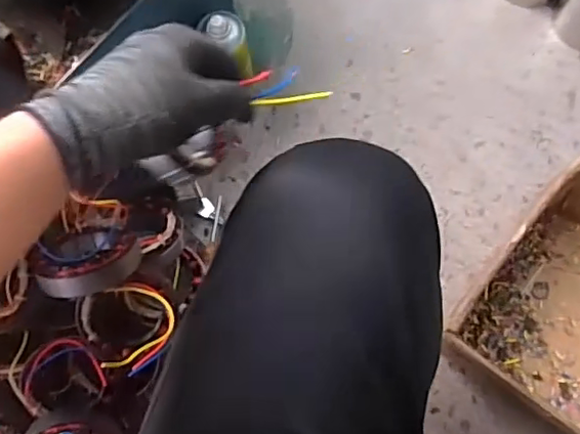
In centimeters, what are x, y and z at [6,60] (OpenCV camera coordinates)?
(-27.6, -15.2, 59.5)

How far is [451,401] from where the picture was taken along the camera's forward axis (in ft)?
2.617

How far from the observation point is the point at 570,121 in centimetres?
91.6

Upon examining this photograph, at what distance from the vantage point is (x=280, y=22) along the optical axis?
3.166ft

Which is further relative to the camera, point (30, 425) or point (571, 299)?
point (571, 299)

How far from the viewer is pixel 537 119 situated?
2.965 feet

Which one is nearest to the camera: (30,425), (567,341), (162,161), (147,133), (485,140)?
(147,133)

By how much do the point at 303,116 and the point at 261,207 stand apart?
1.777 ft

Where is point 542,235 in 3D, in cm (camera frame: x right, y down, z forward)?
(35.8, 2.8, 83.6)

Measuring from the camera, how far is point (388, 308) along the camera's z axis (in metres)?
0.369

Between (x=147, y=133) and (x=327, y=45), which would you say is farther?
(x=327, y=45)

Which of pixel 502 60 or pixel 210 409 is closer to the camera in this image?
pixel 210 409

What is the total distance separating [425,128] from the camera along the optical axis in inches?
35.44

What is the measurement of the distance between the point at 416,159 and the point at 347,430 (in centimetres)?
57.7

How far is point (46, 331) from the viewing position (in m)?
0.743

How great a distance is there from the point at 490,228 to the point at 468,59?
275 mm

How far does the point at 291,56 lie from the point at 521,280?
0.481 meters

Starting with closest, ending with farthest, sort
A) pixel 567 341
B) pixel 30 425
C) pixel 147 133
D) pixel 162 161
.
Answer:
pixel 147 133 → pixel 162 161 → pixel 30 425 → pixel 567 341

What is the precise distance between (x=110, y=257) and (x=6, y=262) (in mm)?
319

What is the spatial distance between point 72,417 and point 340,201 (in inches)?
20.92

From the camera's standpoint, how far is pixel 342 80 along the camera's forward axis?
926 mm

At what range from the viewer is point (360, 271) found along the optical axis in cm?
36.2

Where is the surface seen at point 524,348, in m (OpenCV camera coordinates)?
(0.321, 0.181, 0.804)
